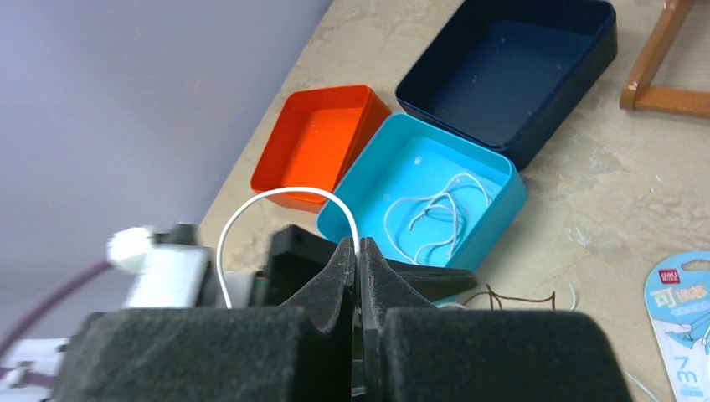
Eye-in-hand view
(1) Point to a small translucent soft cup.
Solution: I can't answer that: there isn't a small translucent soft cup in the photo.
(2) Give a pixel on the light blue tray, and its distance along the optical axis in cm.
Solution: [494, 219], 35 centimeters
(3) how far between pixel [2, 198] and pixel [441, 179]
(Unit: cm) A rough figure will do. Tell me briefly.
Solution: Measured in 3D, the distance from pixel [2, 198] to pixel [441, 179] is 66 centimeters.
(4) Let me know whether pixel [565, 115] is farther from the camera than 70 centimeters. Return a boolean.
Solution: False
